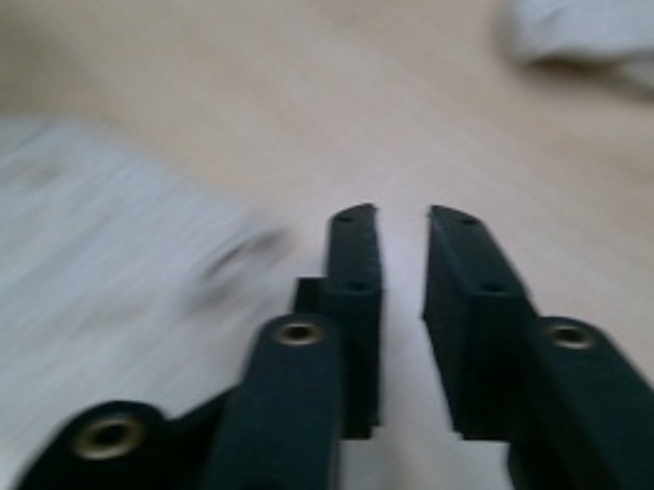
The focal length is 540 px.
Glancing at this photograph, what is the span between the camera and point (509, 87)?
0.197 m

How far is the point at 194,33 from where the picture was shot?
0.714ft

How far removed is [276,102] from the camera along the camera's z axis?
7.65 inches

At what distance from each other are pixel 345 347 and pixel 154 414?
27mm

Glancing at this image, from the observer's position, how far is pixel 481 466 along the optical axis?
125 millimetres

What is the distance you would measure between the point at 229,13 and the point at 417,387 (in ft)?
0.566

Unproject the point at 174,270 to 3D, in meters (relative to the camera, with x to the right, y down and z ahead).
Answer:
(-0.043, 0.007, 0.156)

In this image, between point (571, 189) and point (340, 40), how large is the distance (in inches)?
4.21

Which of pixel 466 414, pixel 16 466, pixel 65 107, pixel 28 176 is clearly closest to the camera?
pixel 466 414

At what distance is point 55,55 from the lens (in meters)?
0.212

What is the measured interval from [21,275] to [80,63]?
0.313ft

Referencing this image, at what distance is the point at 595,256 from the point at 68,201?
161mm

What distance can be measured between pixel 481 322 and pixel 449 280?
0.038ft

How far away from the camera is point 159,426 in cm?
6.3

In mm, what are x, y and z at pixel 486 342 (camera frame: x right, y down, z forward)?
(22, 13, 74)

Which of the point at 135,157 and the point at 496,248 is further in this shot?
the point at 135,157

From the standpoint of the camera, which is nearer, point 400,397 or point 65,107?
point 400,397

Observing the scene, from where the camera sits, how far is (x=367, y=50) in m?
0.210

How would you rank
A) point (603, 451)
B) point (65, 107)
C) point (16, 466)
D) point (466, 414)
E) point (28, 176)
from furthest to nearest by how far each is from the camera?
point (65, 107), point (28, 176), point (16, 466), point (466, 414), point (603, 451)

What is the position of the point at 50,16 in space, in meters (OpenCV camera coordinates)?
(-0.114, -0.095, 0.226)

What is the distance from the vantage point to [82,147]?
182 mm

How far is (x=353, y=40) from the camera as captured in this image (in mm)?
213

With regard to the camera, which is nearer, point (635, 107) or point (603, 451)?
point (603, 451)
